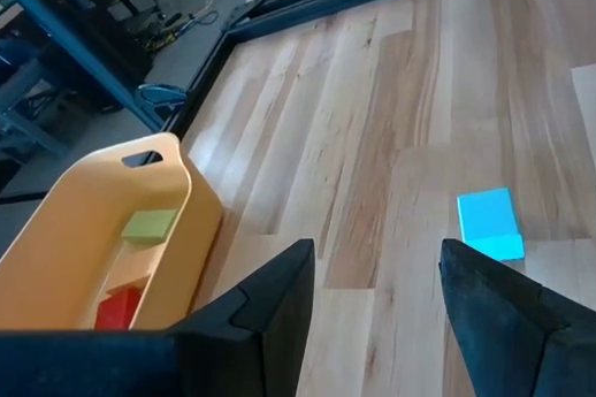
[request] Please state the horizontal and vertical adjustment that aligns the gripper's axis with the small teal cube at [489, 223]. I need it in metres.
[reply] 0.065 metres right, then 0.028 metres down
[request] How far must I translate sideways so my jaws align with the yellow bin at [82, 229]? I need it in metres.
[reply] 0.253 metres left
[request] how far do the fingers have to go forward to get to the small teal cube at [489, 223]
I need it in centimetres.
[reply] about 8.5 centimetres
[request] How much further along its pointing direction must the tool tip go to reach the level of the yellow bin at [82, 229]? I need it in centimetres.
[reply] about 20.8 centimetres
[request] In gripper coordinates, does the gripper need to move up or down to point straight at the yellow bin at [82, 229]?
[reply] down
